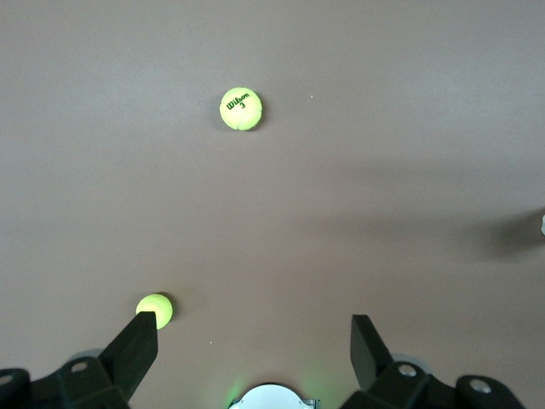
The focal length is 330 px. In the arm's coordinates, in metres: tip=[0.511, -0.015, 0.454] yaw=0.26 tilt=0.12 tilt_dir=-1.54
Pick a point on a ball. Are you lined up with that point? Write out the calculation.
Ball: at (241, 108)
Going straight down, the gripper lands at: (276, 192)
Gap right in the picture ≈ -0.050 m
Gap up in the picture ≈ 0.146 m
Picture right, in the arm's axes = (cos(yaw), sin(yaw)) = (cos(0.26), sin(0.26)) = (0.966, 0.257)
Picture up, in the arm's axes = (-sin(yaw), cos(yaw)) = (-0.257, 0.966)
Move = gap right × picture right + gap up × picture up = -0.050 × (0.966, 0.257) + 0.146 × (-0.257, 0.966) = (-0.086, 0.128) m
New position = tip + move = (0.511, -0.015) + (-0.086, 0.128) = (0.425, 0.113) m
Length of the move = √((-0.086)² + 0.128²) = 0.154 m
Lined up (within 0.02 m)? 0.154 ≥ 0.02, so no
